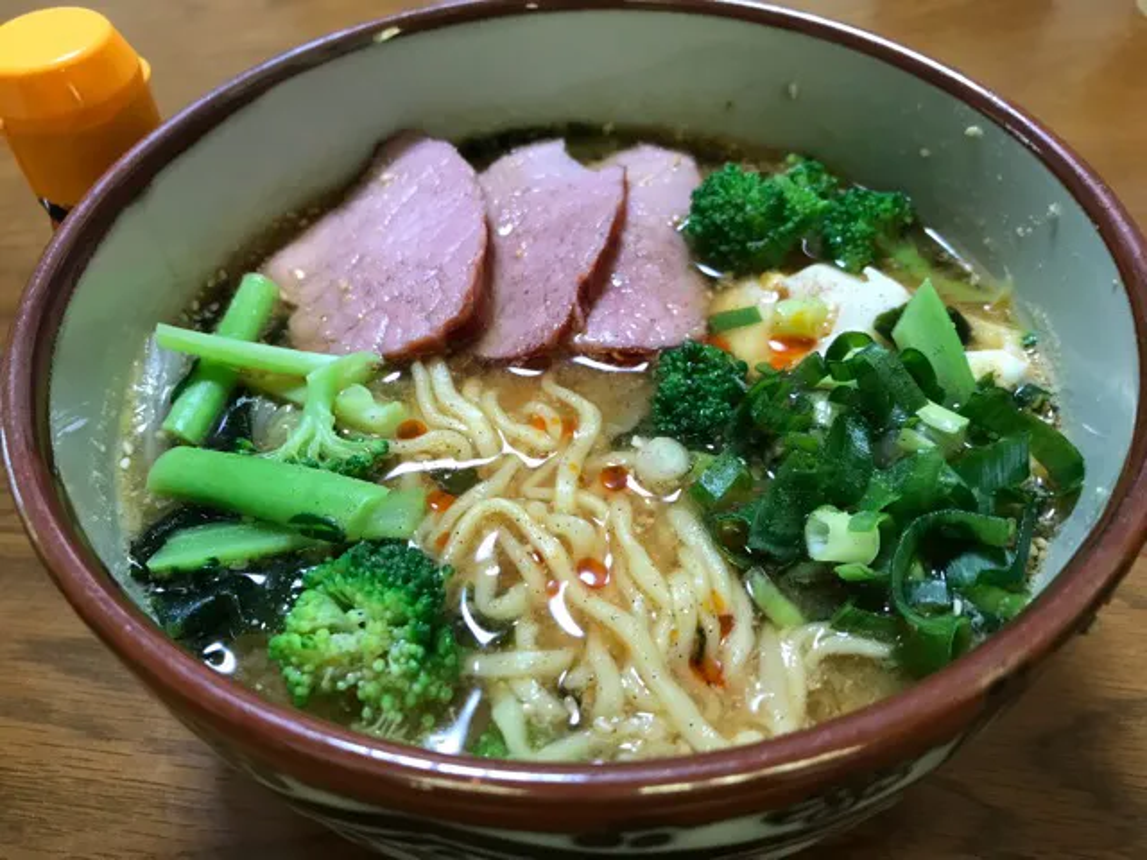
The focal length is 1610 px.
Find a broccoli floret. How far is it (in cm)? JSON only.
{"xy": [314, 396], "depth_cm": 28.6}
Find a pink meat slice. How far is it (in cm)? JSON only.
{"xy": [391, 257], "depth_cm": 31.7}
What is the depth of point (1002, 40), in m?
0.403
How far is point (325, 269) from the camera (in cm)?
31.6
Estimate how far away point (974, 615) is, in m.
0.252
